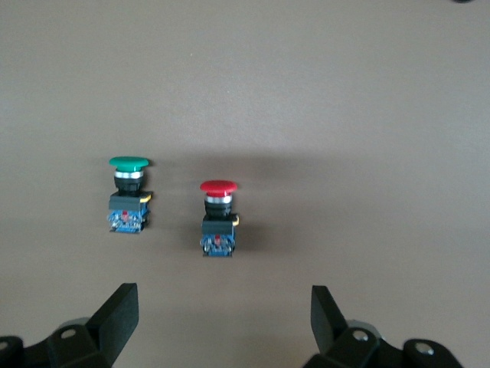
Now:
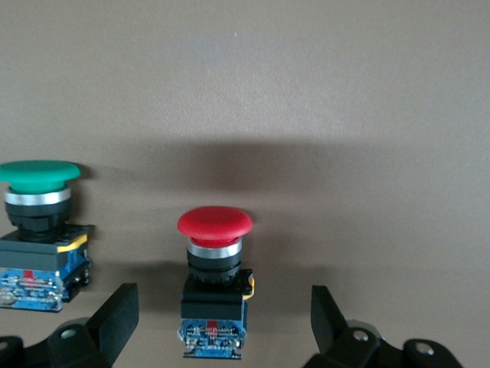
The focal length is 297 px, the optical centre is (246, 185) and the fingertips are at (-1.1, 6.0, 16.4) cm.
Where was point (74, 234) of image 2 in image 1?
[145, 194]
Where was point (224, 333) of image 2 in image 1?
[223, 242]
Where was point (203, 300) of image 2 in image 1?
[212, 225]
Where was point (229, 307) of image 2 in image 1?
[226, 228]
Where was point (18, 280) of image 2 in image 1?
[120, 216]
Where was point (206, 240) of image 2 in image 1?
[214, 193]
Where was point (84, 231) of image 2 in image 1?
[149, 193]
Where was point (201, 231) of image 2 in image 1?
[212, 189]
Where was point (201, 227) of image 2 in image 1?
[212, 187]
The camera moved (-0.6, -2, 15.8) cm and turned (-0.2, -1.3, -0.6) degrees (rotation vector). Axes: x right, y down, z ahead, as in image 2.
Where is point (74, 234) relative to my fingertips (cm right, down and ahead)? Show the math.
In image 1: (145, 194)
Lens distortion: small
With the camera's turn undone = (145, 194) rotated by (0.2, 1.3, 0.6) degrees = (152, 192)
Parallax in x = 152 - 74 = 78 px
Pixels from centre = 152 - 246 = -94 px
Depth = (focal length * move right - pixels from centre * move ahead) / parallax = (297 * (-0.6) - (-94) * 15.8) / 78 = (-178.2 - (-1485.2)) / 78 = 1307 / 78 = 16.8 cm
Right of the camera = (x - centre x) * depth / focal length = (74 - 246) * 16.8 / 297 = -9.7 cm
Down from the camera = (y - centre y) * depth / focal length = (234 - 185) * 16.8 / 297 = 2.8 cm
Offset = (right, down, depth) - fingertips = (-9.7, 2.8, 16.8) - (-1.1, 6.0, 16.4) = (-8.6, -3.2, 0.4) cm
Would closing now pinch that exact spot? no
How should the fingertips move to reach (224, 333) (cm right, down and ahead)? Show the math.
In image 1: (223, 242)
Lens distortion: small
With the camera's turn undone = (223, 242) rotated by (0.2, 1.3, 0.6) degrees = (229, 241)
Parallax in y = 241 - 333 = -92 px
Pixels from centre = 241 - 185 = 56 px
Depth = (focal length * move down - pixels from centre * move ahead) / parallax = (297 * (-2) - 56 * 15.8) / (-92) = (-594 - 884.8) / (-92) = -1478.8 / (-92) = 16.1 cm
Right of the camera = (x - centre x) * depth / focal length = (224 - 246) * 16.1 / 297 = -1.2 cm
Down from the camera = (y - centre y) * depth / focal length = (333 - 185) * 16.1 / 297 = 8.0 cm
Offset = (right, down, depth) - fingertips = (-1.2, 8.0, 16.1) - (-1.1, 6.0, 16.4) = (-0.1, 2.0, -0.3) cm
Would closing now pinch that exact spot? no
